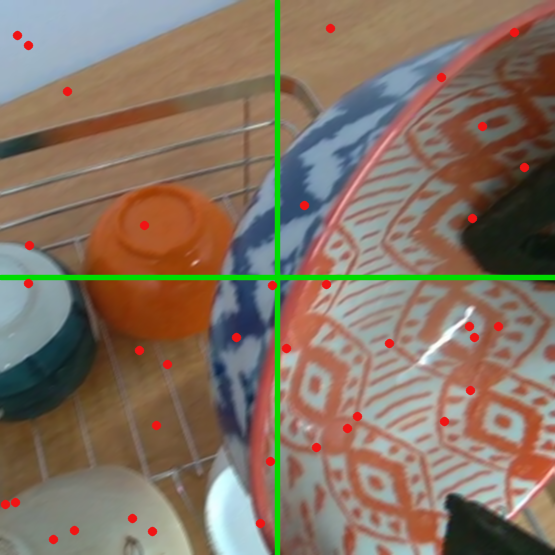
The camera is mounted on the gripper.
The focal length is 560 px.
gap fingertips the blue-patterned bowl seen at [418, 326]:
0.09 meters.
